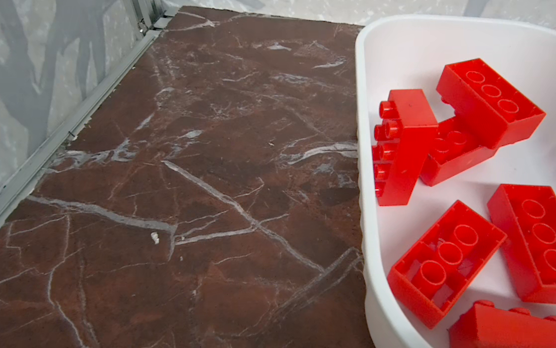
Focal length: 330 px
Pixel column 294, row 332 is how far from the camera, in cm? 17.1 centimetres
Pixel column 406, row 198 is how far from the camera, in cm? 21.4 centimetres
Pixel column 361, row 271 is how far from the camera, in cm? 19.3 centimetres
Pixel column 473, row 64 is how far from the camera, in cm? 23.7 centimetres
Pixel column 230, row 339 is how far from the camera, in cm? 17.1 centimetres
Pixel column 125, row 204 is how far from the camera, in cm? 23.1 centimetres
